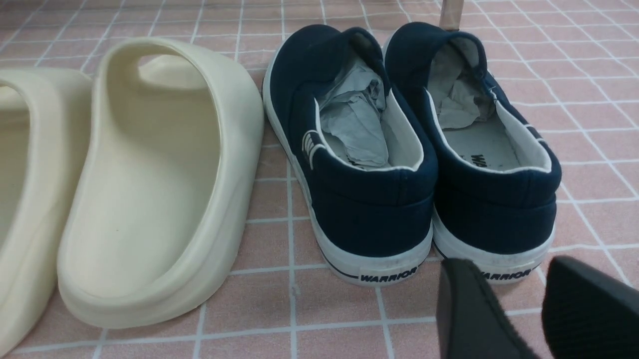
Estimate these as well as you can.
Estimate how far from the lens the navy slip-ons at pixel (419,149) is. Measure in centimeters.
approx. 23.7 cm

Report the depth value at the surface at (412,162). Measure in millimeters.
approx. 244 mm

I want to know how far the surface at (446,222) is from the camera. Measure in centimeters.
approx. 25.6 cm

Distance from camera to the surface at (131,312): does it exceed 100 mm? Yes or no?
yes

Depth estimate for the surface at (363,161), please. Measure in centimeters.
approx. 28.6 cm

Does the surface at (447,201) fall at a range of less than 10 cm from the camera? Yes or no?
no

